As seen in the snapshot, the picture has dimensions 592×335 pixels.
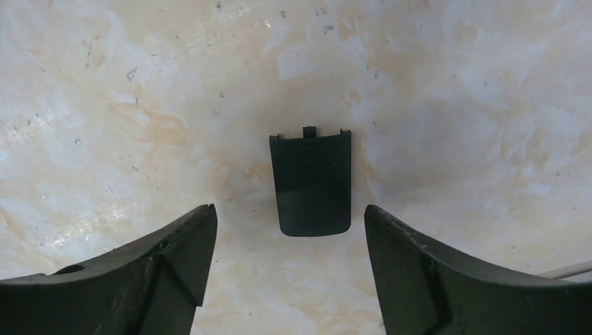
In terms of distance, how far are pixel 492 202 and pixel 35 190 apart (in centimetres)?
24.4

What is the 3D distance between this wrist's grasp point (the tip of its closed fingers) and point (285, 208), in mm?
11

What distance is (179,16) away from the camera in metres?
0.12

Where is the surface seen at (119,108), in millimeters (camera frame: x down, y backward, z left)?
(-28, -139, 82)

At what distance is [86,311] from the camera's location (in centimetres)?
5.7

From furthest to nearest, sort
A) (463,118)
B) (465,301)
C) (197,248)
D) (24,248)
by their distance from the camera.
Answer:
(24,248), (463,118), (197,248), (465,301)

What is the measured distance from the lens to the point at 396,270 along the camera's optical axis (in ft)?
0.33

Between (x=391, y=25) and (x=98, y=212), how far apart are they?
0.573ft

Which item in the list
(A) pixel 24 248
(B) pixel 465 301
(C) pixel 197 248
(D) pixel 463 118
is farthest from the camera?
(A) pixel 24 248

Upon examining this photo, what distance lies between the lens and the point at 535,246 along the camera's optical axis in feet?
0.57

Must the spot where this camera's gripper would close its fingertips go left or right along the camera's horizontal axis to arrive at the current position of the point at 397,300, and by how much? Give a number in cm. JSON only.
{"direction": "right", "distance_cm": 3.8}

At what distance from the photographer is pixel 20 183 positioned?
15.7 cm

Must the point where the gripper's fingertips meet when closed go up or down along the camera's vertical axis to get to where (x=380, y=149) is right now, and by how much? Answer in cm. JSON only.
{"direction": "up", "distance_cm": 3.0}

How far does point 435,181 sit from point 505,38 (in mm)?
70

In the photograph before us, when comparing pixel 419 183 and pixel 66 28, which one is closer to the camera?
pixel 66 28

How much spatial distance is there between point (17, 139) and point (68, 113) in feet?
0.11

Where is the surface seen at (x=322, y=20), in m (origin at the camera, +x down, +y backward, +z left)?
(-0.061, -0.123, -0.011)

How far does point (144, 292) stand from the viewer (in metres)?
0.08

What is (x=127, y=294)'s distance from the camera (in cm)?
7.0

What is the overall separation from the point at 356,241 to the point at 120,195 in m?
0.13

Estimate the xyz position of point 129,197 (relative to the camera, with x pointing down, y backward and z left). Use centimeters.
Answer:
(1.5, -16.1, 8.9)

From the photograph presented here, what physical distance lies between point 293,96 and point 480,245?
0.451 feet

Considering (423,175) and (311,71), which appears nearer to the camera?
(311,71)

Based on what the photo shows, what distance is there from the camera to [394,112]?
13.9 cm

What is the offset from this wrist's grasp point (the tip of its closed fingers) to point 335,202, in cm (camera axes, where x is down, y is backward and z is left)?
(-0.3, -0.8, -2.4)

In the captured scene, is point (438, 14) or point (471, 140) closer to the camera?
point (438, 14)

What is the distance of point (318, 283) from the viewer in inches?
7.35
